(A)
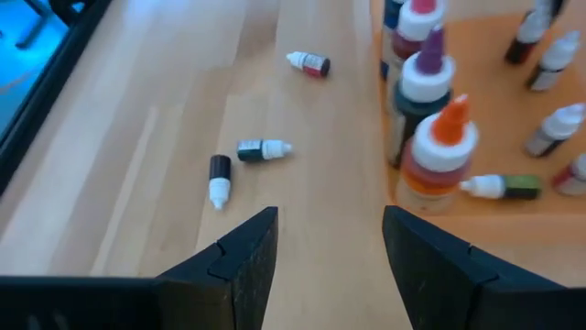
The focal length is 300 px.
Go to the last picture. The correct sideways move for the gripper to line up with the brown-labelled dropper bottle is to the right.
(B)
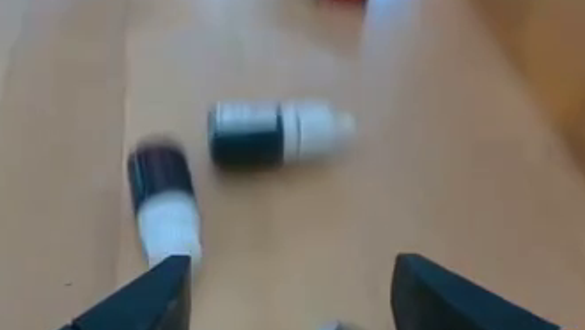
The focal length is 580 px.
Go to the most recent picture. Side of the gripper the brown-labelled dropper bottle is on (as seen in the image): left
